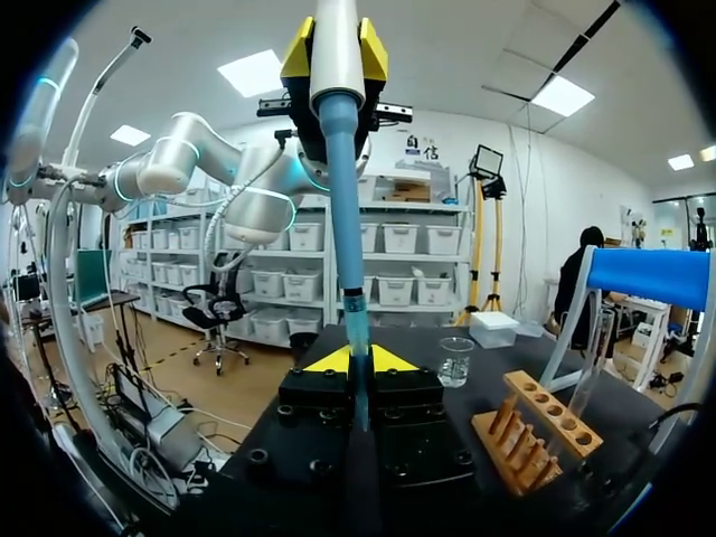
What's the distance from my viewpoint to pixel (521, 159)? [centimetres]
218.2 cm.
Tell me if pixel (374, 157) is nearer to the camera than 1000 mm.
No.
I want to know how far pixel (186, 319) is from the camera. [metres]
2.138 m.
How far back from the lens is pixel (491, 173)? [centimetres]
161.9 cm.
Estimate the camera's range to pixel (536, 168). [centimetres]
217.5 cm.
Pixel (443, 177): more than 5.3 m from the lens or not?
No.
